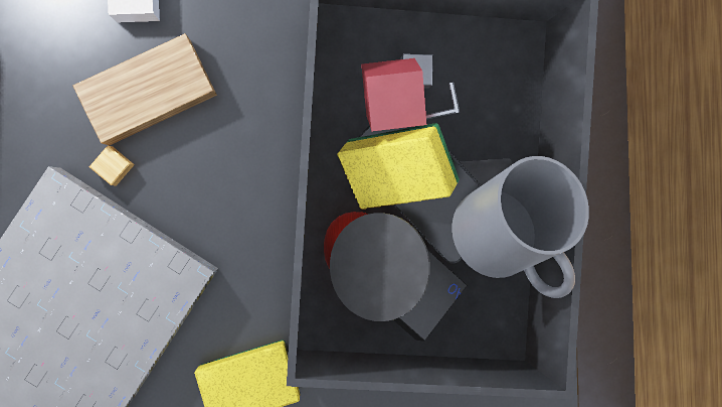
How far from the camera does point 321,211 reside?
103.4cm

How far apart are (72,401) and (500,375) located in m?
0.422

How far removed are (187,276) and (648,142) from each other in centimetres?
109.8

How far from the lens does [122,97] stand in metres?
0.984

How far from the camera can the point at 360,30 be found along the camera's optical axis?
1.036m

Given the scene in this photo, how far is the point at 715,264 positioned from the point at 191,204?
2.900ft

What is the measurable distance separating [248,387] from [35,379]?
20.8cm

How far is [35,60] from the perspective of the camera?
1.021 metres

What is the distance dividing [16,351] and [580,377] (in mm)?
1230

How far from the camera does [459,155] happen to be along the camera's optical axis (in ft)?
3.419

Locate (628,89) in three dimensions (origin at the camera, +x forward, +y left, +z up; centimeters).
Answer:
(189.9, -52.5, 22.4)

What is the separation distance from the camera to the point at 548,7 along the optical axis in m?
0.974

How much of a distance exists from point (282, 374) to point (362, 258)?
0.160 metres

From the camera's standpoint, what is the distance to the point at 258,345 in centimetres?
103.5

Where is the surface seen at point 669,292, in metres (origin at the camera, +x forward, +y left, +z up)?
(1.716, -0.548, -0.158)

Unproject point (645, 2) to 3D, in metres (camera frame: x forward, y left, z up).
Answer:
(1.794, -0.526, 0.372)

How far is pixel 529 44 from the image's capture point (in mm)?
1046

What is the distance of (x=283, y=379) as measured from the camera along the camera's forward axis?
1000 mm
